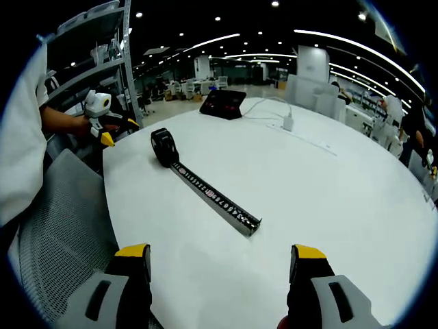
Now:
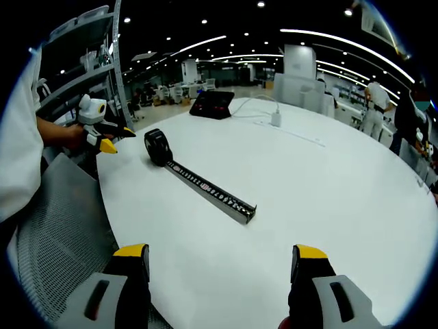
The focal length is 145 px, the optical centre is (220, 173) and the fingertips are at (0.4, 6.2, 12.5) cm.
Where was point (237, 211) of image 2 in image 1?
[241, 223]
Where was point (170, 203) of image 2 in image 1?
[173, 208]
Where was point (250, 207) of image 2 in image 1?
[254, 219]
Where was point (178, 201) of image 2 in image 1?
[182, 206]
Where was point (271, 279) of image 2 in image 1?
[271, 287]
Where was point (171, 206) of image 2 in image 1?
[174, 211]
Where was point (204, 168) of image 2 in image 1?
[211, 173]
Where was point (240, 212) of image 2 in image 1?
[244, 224]
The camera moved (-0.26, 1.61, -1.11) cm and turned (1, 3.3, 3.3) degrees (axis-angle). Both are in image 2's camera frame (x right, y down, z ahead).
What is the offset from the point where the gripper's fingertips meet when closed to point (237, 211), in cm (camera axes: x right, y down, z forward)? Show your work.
In image 1: (241, 223)
Lens distortion: too large to triangulate
Estimated depth ≈ 21.6 cm
Right of the camera = (x - centre x) · depth / focal length = (237 - 220) · 21.6 / 145 = 2.5 cm
Down from the camera = (y - centre y) · depth / focal length = (211 - 173) · 21.6 / 145 = 5.7 cm
Offset = (right, down, depth) - fingertips = (2.5, 5.7, 21.6) - (0.4, 6.2, 12.5) = (2.1, -0.5, 9.1) cm
Between the fingers? no
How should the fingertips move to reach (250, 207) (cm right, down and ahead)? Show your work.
In image 1: (254, 219)
Lens distortion: too large to triangulate
Estimated depth ≈ 21.8 cm
Right of the camera = (x - centre x) · depth / focal length = (250 - 220) · 21.8 / 145 = 4.5 cm
Down from the camera = (y - centre y) · depth / focal length = (207 - 173) · 21.8 / 145 = 5.1 cm
Offset = (right, down, depth) - fingertips = (4.5, 5.1, 21.8) - (0.4, 6.2, 12.5) = (4.1, -1.1, 9.3) cm
Between the fingers? no
